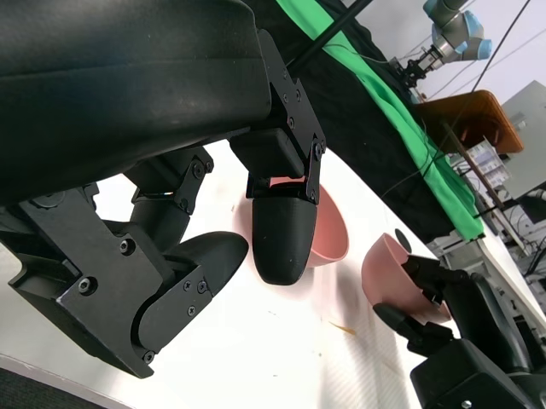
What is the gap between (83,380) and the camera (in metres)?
0.174

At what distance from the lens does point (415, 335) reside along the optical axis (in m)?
0.318

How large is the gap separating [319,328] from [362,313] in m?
0.100

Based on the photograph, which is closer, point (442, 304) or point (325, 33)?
point (442, 304)

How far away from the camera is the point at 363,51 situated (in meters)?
1.068

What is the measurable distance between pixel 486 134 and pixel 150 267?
1240 mm

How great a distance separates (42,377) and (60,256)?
5.28 inches

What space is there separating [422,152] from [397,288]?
70.2cm

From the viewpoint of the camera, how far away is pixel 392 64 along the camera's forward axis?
1429mm

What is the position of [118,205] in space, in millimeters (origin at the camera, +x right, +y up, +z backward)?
(-116, -1, -246)

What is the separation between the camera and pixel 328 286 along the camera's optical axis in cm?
39.8

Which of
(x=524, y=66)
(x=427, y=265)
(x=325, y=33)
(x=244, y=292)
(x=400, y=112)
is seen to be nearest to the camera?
(x=244, y=292)

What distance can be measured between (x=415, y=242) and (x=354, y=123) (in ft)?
1.145

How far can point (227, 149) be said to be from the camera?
1.310 ft

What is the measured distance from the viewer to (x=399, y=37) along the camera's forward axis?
195.1cm

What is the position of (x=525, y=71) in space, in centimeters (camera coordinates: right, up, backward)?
(139.3, 75.2, -188.3)

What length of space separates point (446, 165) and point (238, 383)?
1092mm

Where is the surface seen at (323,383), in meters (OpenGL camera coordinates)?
(0.042, -0.161, -0.302)

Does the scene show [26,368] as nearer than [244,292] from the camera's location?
Yes

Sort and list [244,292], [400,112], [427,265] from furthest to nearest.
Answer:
[400,112]
[427,265]
[244,292]

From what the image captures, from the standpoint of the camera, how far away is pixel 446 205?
1008 millimetres

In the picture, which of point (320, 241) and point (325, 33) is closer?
point (320, 241)

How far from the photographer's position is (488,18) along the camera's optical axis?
1.744m
